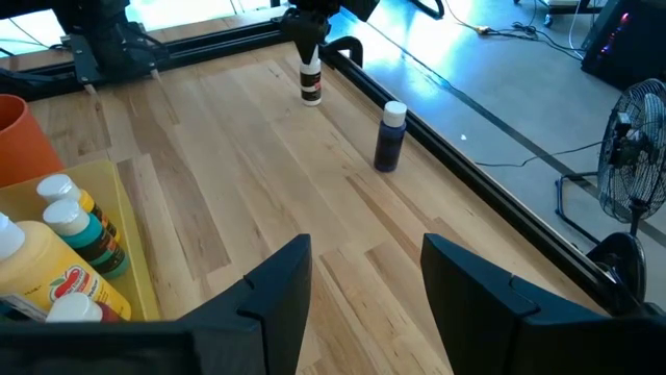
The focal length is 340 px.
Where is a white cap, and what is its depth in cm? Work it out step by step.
Pixel: (66, 217)
Opposite edges: (52, 203), (80, 231)
Apparent size = sqrt((80 - 52)^2 + (231 - 203)^2) = 40 px
Real size ≈ 3.4 cm
Depth = focal length * real size / apparent size = 340 * 3.4 / 40 = 28.9 cm
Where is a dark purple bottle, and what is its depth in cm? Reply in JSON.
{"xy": [391, 126], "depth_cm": 42.0}
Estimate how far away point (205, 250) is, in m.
0.384
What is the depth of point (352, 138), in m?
0.523
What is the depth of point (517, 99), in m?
2.148
